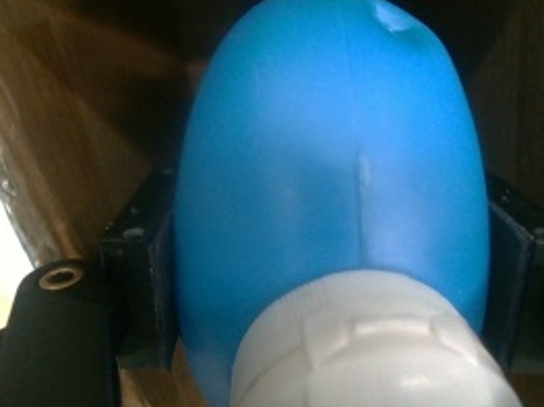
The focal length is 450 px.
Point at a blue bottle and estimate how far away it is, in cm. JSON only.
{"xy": [331, 184], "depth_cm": 7.1}
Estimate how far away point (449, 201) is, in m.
0.08
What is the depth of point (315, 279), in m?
0.07
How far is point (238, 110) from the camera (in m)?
0.08
